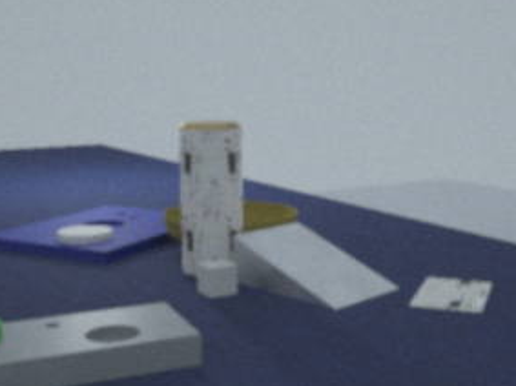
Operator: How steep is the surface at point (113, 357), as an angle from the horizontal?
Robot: ~89°
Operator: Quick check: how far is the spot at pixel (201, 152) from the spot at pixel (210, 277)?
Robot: ~11 cm
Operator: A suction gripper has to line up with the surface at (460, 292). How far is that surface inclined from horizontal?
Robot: ~0°
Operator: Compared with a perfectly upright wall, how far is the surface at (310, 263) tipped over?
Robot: ~71°
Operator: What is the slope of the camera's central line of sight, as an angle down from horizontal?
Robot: ~9°
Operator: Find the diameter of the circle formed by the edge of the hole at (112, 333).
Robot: ~3 cm
